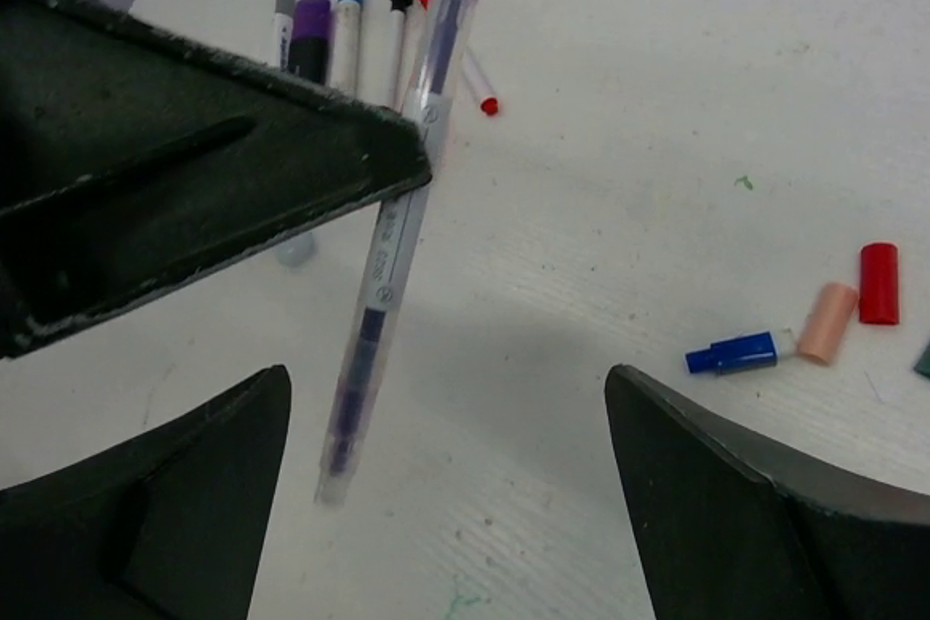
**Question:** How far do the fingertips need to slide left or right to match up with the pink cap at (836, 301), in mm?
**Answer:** 149 millimetres to the right

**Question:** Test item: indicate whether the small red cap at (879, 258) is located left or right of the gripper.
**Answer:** right

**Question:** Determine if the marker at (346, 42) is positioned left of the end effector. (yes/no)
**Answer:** yes

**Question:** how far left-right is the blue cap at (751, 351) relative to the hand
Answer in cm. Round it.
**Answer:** 12 centimetres to the right

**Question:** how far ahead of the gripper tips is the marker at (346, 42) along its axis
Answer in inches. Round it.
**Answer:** 11 inches

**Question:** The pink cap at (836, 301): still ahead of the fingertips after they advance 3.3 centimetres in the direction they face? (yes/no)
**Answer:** yes

